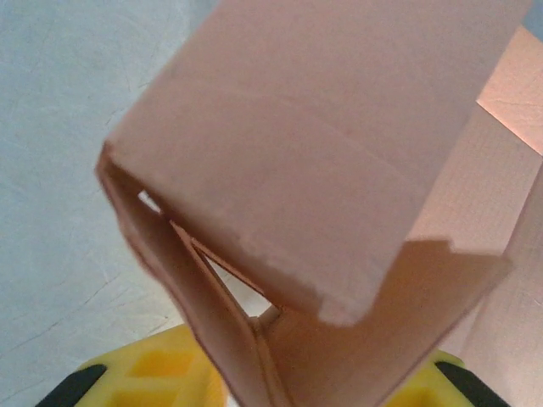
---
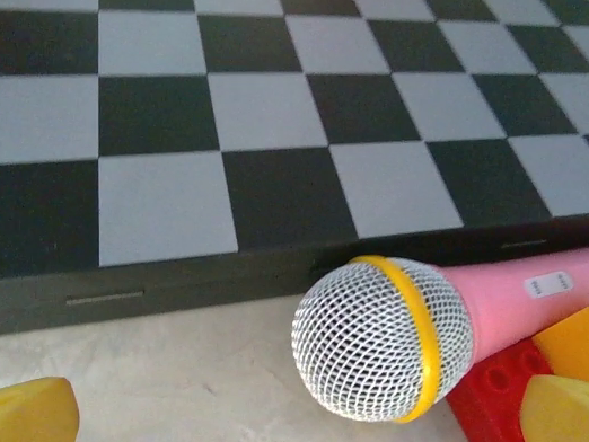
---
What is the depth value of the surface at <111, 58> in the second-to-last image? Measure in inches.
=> 5.4
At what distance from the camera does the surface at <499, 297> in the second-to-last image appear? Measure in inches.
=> 6.8
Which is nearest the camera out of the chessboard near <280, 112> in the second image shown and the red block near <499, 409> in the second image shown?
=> red block
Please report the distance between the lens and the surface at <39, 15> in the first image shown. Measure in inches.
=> 5.2
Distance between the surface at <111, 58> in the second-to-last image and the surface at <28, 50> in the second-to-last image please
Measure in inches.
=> 1.2
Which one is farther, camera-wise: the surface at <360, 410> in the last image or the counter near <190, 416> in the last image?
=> counter near <190, 416> in the last image
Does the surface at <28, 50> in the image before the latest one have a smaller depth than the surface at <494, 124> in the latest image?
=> Yes
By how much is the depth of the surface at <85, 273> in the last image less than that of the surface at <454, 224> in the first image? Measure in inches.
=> 1.8
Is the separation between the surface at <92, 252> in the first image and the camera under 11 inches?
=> Yes
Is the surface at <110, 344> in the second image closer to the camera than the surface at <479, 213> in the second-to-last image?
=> Yes
